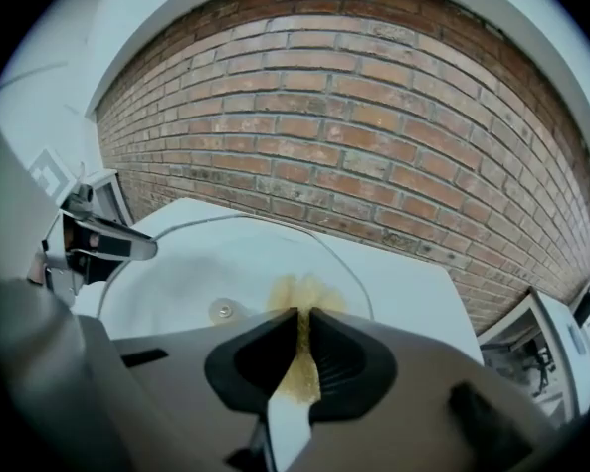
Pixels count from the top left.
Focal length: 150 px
Please tell me the depth of the brick wall at (331, 111) as seen from the camera. A rough figure will do.

28 centimetres.

Please tell me the depth of point (427, 184) as seen from the camera. A rough figure will do.

29 centimetres.

Please tell me the depth of point (224, 229) as seen from the camera. A rough figure will do.

33 centimetres.

Please tell me the depth of point (184, 223) as seen from the camera. A rough figure will do.

33 centimetres.

Please tell me the depth of point (239, 192) as seen from the camera. A rough figure will do.

50 centimetres.

Please tell me the depth of point (259, 176) as seen from the camera. A rough figure will do.

44 centimetres.

please estimate depth for point (235, 143)
A rough figure will do.

40 centimetres.

Depth estimate for point (266, 251), please. A rough figure will do.

29 centimetres.

